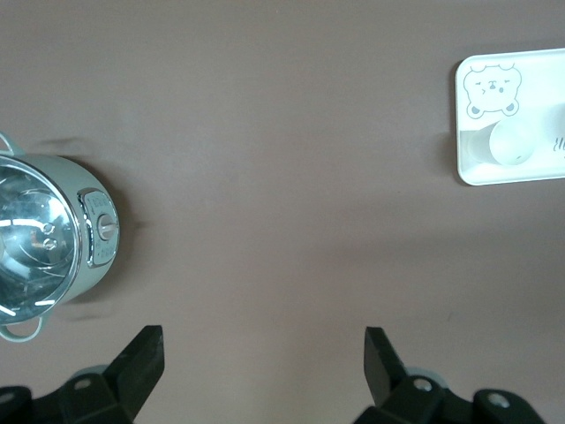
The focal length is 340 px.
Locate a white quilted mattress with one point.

Not in view

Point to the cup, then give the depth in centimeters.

511,144, 52.5 centimeters

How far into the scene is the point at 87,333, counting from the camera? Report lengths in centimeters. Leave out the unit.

62.7

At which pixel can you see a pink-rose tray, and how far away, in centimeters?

Can't see any pink-rose tray

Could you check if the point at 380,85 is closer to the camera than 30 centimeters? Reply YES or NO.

NO

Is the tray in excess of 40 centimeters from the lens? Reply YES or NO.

YES

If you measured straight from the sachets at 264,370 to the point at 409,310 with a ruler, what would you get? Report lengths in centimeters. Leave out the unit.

Not in view

